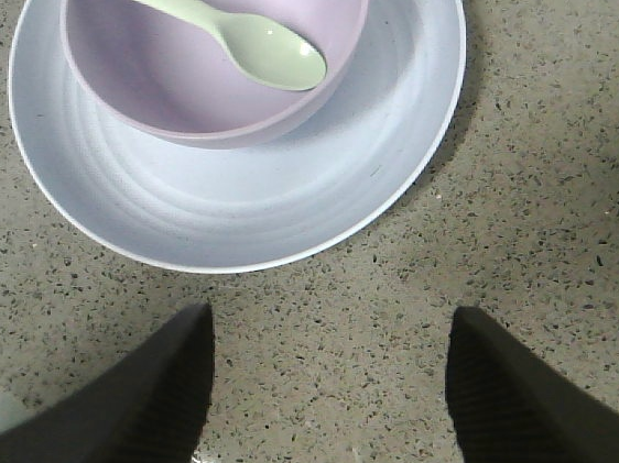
To center on the bowl @ (152, 67), the arm must translate left.
The left/right displacement of the mint-green spoon relative to the tool tip is 3.1 centimetres left.
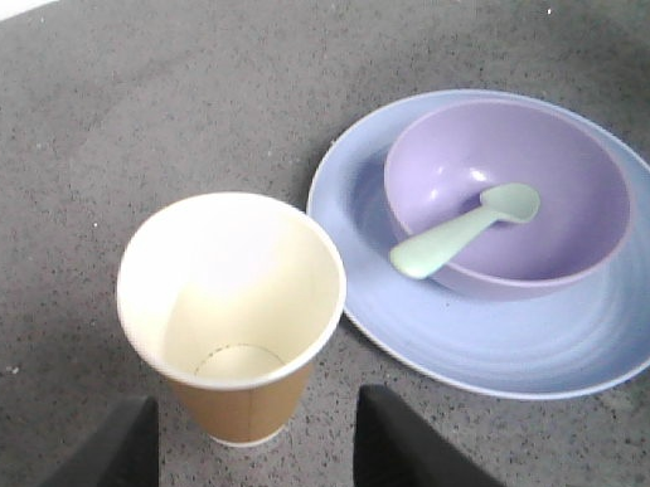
To center on the plate, the arm must translate right.
The left/right displacement of the spoon relative to the tool tip is 16.8 centimetres right.
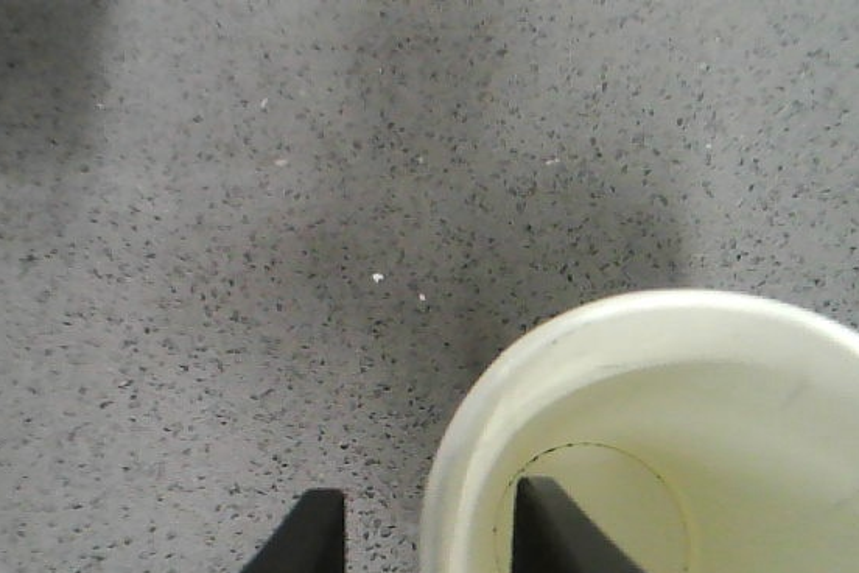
To center on the cup, the arm must translate right.
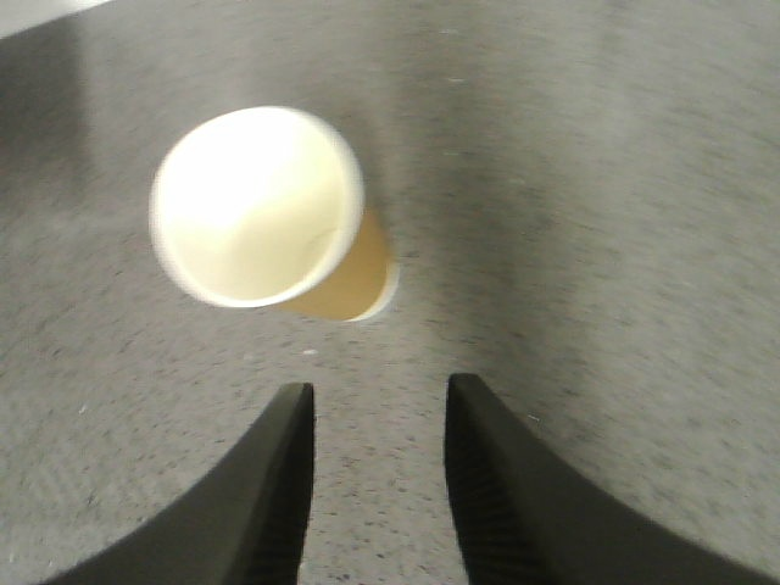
To center on the cup, the arm must translate left.
